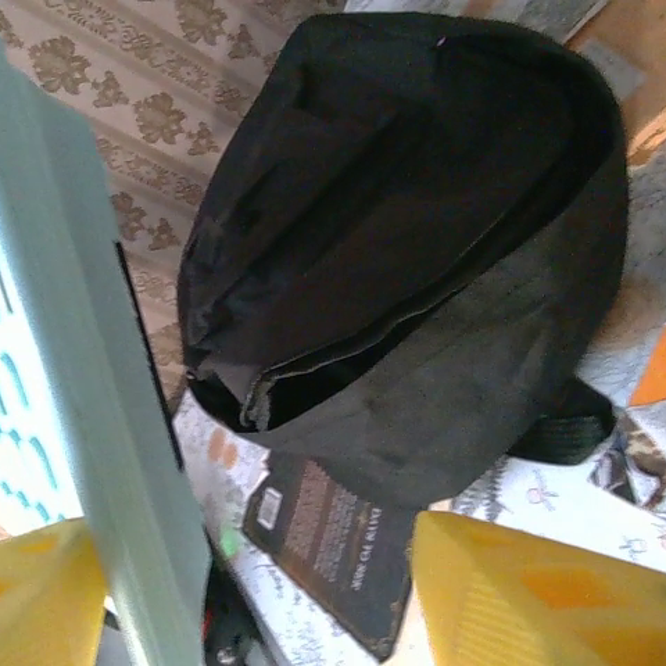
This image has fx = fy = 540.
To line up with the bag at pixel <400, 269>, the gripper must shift right.
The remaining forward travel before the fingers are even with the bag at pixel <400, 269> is 0.17 meters.
